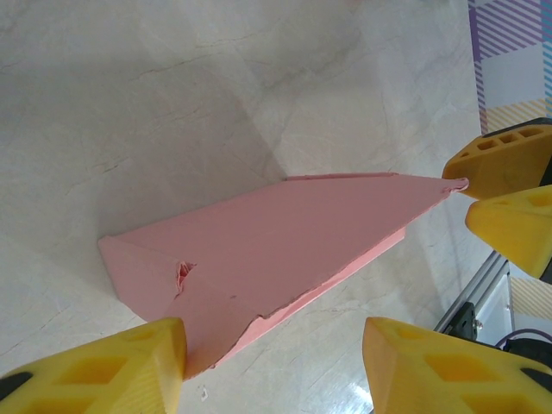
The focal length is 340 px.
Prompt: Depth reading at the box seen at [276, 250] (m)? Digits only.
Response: 0.130

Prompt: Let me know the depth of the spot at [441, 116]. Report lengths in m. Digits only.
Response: 0.474

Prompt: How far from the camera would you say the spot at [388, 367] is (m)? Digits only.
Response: 0.075

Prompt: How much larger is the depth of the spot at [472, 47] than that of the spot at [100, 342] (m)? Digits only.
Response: 0.467

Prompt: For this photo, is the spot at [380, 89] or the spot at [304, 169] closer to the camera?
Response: spot at [304, 169]

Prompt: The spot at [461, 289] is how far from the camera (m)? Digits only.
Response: 0.537

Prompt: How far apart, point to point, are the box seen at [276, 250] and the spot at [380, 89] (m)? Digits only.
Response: 0.309

